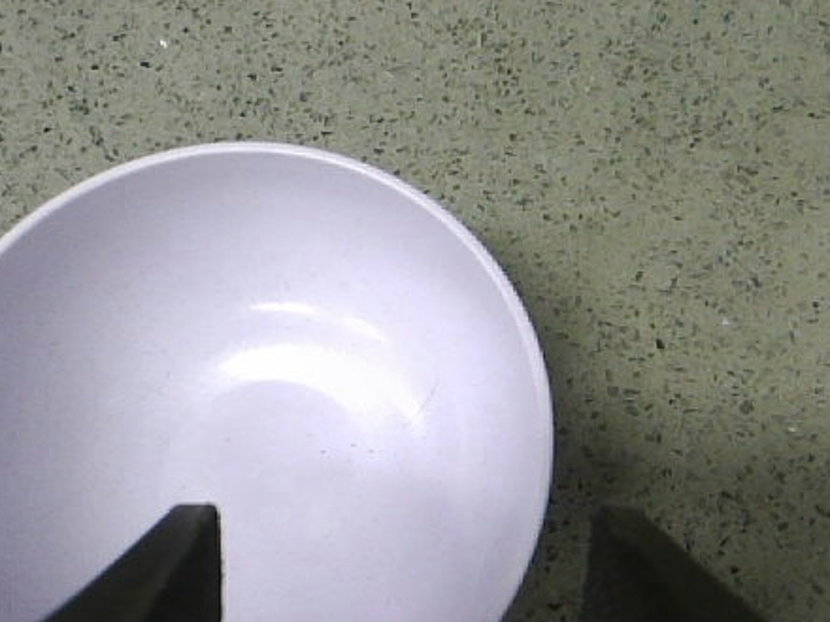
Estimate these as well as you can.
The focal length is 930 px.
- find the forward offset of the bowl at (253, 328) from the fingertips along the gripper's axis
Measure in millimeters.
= 123
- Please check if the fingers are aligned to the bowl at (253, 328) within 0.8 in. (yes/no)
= no
